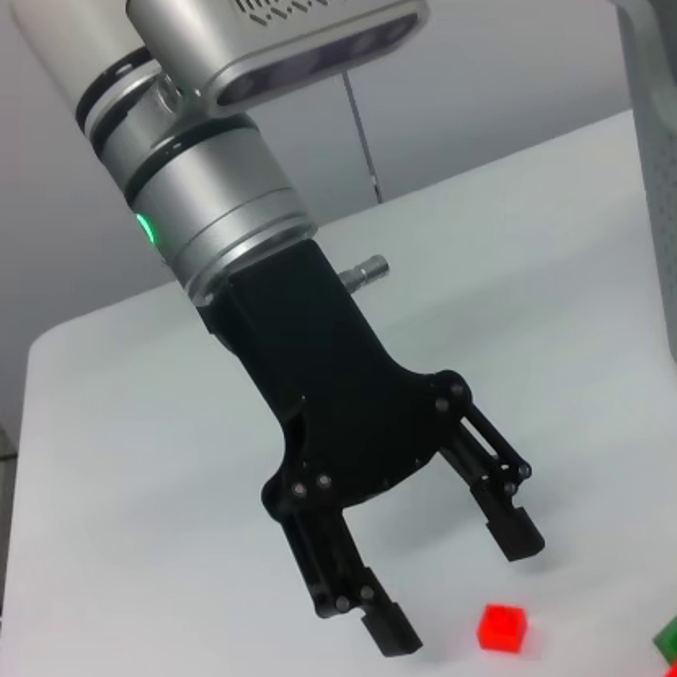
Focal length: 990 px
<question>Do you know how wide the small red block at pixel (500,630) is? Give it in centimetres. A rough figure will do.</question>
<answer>2 cm</answer>
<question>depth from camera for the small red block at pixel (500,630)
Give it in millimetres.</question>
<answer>386 mm</answer>
